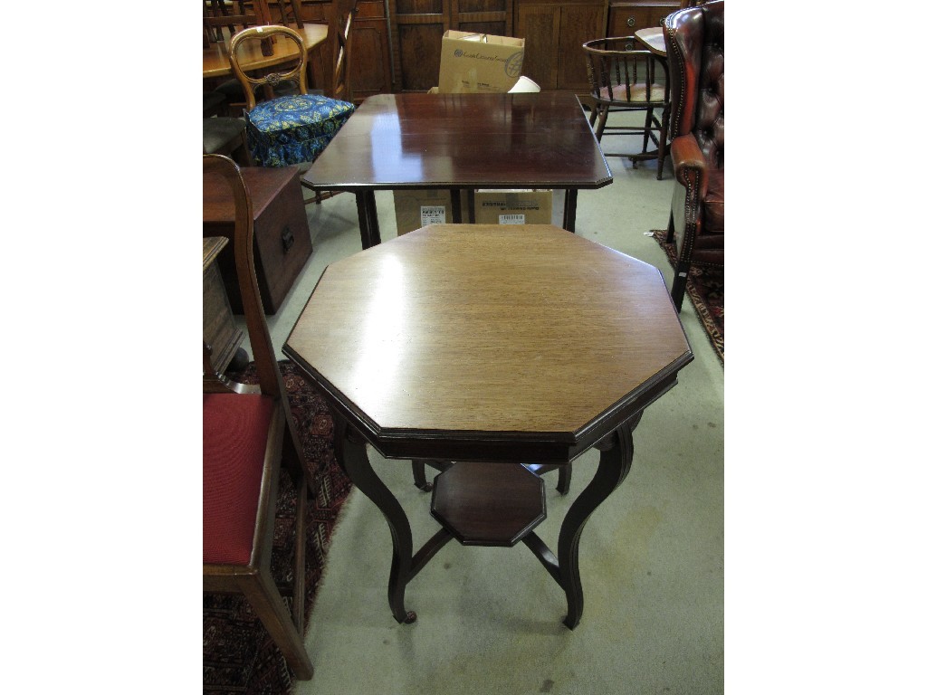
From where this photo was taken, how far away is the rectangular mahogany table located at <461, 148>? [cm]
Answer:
Close to 191.7 cm.
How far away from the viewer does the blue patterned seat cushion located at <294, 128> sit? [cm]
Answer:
266.9 cm, roughly.
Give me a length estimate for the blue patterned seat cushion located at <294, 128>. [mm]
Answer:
Around 470 mm long.
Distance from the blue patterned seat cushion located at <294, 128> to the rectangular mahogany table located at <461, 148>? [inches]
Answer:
Just about 41.9 in.
